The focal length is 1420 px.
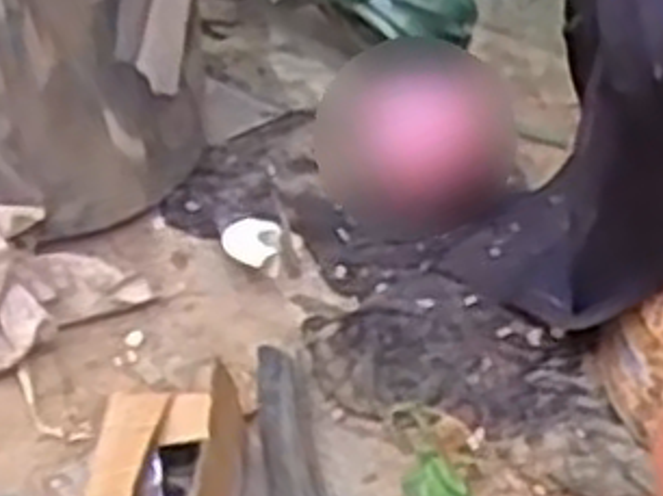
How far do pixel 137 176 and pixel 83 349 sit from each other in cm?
16.5

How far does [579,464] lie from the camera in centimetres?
86.9

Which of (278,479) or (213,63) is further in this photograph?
(213,63)

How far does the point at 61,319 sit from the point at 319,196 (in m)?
0.22

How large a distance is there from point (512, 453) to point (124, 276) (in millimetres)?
295

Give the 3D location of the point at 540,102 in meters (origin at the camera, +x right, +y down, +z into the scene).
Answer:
(0.168, -0.117, 1.155)

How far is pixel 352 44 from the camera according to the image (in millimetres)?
1230

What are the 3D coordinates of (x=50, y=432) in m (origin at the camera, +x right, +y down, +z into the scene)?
(-0.178, 0.117, 0.891)

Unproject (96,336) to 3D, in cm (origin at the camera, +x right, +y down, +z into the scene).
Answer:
(-15.7, 5.9, 94.5)

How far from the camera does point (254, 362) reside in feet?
3.14

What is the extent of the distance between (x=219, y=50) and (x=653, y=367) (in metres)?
0.51

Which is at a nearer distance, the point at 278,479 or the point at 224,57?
the point at 278,479

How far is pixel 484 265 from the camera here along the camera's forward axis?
3.236 feet

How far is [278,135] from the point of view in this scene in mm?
1123

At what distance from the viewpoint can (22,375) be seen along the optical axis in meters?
0.91

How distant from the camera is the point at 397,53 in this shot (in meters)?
1.10

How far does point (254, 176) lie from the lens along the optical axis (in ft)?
3.52

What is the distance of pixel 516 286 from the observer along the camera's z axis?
937 millimetres

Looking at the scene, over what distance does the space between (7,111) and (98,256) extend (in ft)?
0.45

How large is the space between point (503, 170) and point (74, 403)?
1.165 ft
